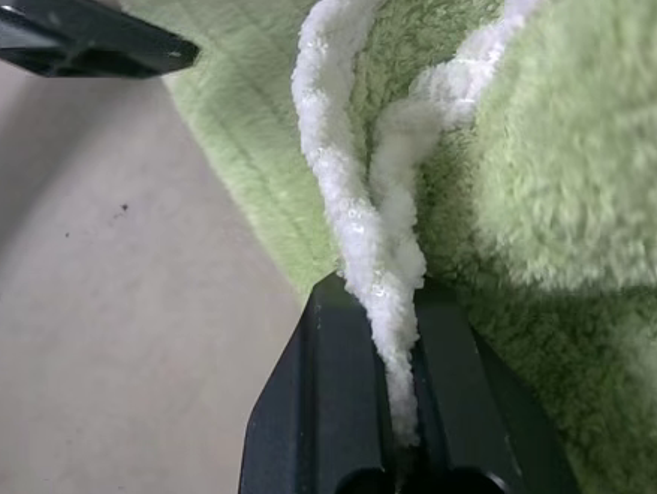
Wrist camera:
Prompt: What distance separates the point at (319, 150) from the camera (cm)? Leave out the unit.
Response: 8.3

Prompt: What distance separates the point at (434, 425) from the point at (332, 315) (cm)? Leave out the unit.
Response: 1.7

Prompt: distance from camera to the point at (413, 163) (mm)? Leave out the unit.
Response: 88

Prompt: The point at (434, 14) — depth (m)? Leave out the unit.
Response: 0.099

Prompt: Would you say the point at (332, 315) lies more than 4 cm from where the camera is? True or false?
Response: True.

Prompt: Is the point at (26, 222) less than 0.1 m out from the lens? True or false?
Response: False.

